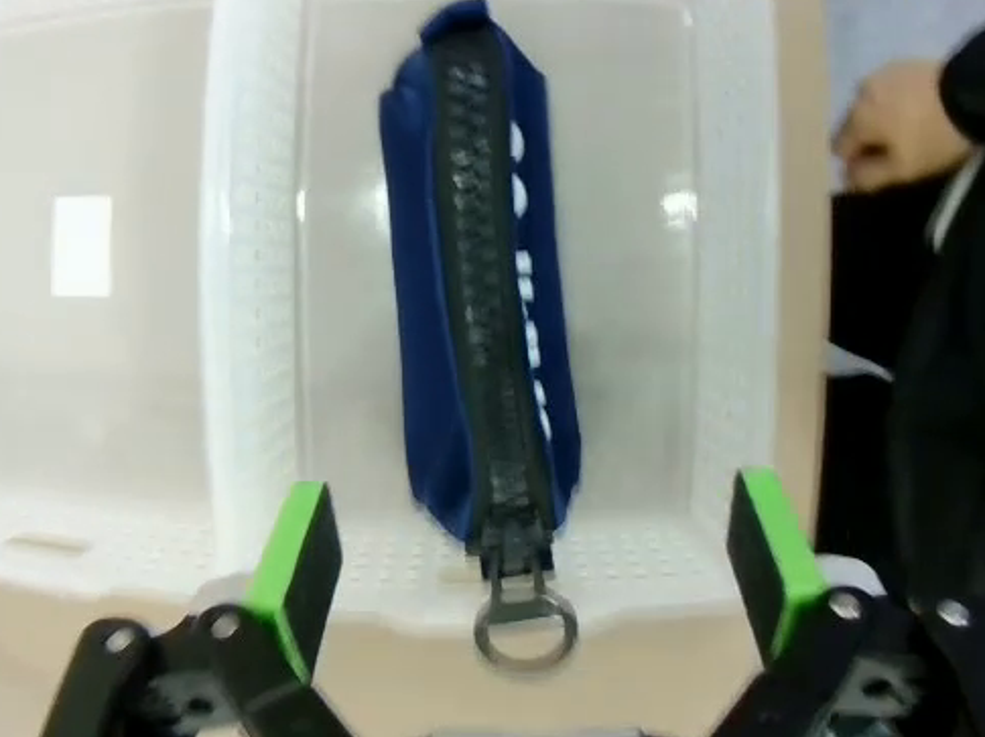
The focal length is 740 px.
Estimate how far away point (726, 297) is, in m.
0.30
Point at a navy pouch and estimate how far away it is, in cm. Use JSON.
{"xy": [492, 433], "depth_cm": 24.4}
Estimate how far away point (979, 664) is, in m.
0.07
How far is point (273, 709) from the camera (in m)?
0.08
